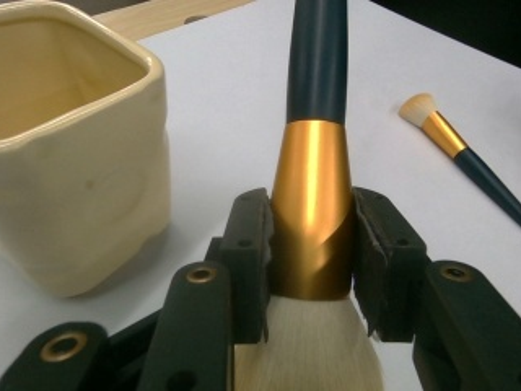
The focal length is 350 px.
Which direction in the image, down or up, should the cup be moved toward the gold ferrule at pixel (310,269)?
Down.

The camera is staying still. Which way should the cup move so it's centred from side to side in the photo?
Right.

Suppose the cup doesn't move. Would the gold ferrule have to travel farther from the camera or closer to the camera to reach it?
Farther.

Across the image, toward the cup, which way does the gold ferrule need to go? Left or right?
Left.

